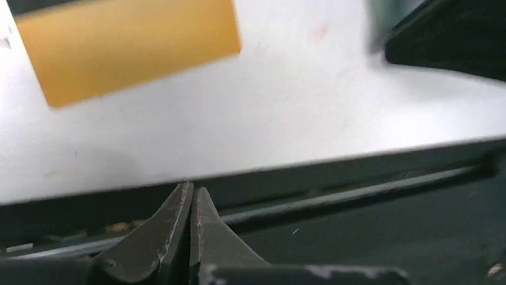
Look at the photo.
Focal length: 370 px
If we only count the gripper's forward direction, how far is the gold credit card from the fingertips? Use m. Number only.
0.047

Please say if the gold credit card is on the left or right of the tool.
left

